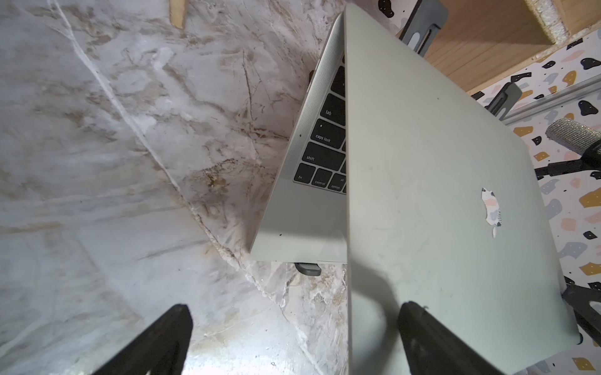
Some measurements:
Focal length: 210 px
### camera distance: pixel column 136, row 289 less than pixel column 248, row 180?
yes

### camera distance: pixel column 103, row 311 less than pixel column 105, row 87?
yes

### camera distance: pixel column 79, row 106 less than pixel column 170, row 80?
yes

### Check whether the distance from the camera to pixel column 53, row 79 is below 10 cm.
no

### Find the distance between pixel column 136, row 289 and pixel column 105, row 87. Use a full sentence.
As the crow flies, pixel column 136, row 289 to pixel column 105, row 87 is 17.2 cm.

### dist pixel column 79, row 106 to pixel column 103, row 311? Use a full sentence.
A straight line from pixel column 79, row 106 to pixel column 103, row 311 would be 16.2 cm long.

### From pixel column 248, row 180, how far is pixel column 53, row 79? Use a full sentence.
The distance from pixel column 248, row 180 to pixel column 53, row 79 is 17.8 cm.

